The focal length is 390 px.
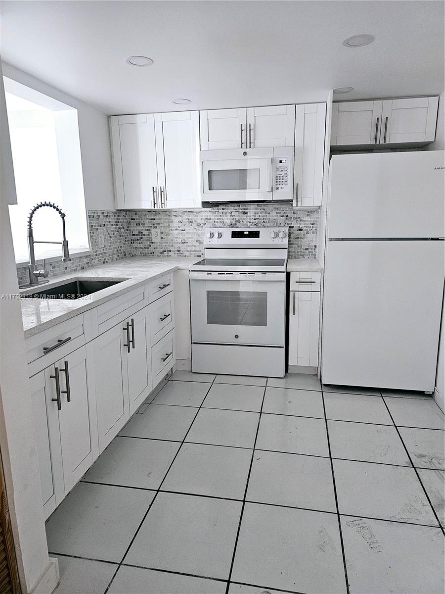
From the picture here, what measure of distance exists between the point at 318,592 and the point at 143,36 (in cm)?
251

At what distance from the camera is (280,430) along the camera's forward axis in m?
2.42

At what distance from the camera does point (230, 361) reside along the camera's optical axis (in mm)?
3223

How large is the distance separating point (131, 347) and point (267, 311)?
116cm

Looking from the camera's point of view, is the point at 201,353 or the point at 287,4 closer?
the point at 287,4

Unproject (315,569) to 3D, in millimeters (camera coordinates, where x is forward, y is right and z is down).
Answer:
(1485, 349, 1023)

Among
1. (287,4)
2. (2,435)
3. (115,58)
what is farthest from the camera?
(115,58)

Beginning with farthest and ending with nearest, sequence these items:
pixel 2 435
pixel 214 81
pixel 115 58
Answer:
pixel 214 81 → pixel 115 58 → pixel 2 435

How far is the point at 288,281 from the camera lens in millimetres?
3197

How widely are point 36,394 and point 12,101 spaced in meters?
2.24

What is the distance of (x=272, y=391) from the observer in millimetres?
2955

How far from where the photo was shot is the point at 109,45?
6.72ft

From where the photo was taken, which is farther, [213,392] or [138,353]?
[213,392]

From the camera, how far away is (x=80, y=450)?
1795 mm

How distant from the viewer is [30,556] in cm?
130

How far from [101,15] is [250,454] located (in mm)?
2269

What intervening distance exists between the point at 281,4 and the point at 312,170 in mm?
1555

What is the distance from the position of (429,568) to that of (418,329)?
5.21 feet

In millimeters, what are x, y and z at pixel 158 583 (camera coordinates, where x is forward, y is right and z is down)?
(1435, -231, 1040)

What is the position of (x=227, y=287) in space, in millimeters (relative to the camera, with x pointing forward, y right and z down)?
(3115, 41, -72)

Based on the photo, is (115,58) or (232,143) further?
(232,143)

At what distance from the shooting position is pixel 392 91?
282 cm

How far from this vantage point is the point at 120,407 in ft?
7.30
